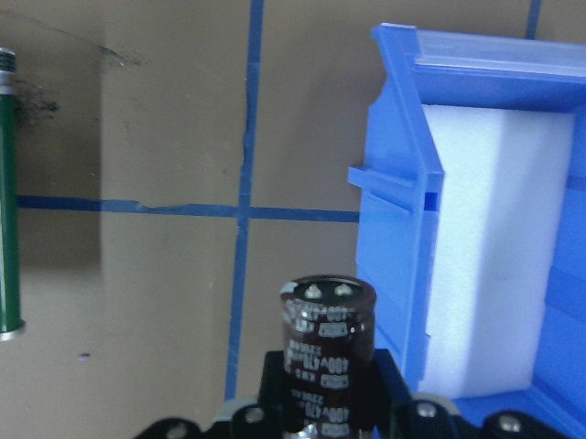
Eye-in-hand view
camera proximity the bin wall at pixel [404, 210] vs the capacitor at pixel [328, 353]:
the capacitor
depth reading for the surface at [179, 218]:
341 mm
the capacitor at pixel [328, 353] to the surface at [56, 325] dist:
301 mm
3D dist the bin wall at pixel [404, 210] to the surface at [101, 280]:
245 mm
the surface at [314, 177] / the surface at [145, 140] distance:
137 mm
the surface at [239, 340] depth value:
372 mm
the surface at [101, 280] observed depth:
340 mm
